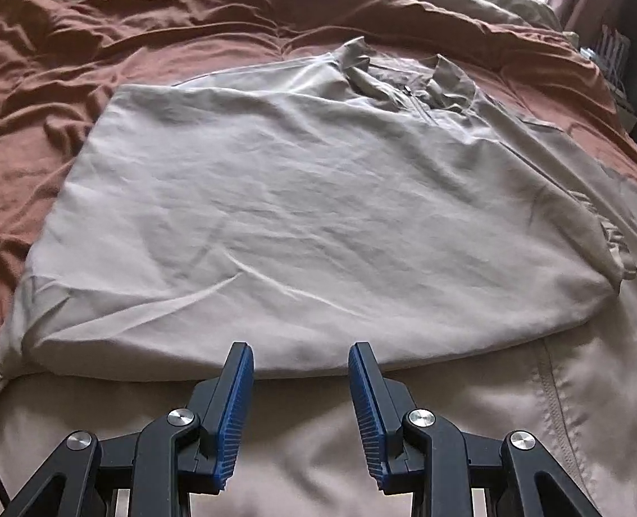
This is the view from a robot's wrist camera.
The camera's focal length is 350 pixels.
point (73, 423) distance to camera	11.7 cm.
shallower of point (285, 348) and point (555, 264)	Point (285, 348).
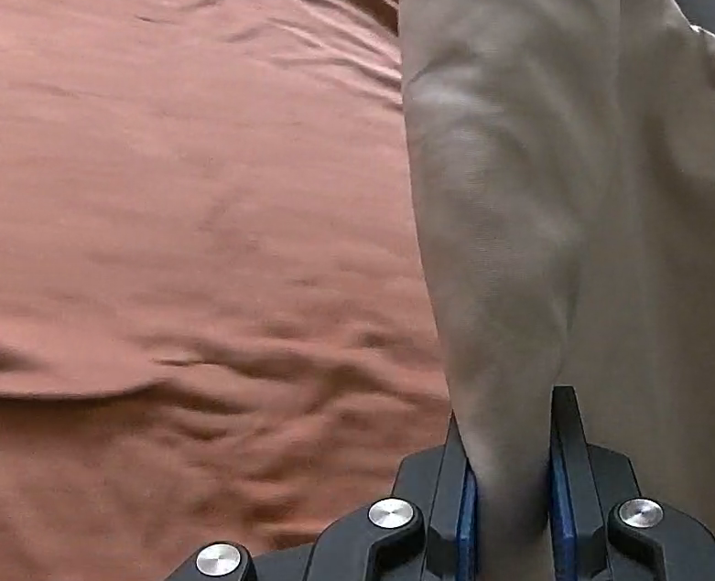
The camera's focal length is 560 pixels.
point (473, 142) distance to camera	10.4 cm.
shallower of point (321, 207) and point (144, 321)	Point (144, 321).
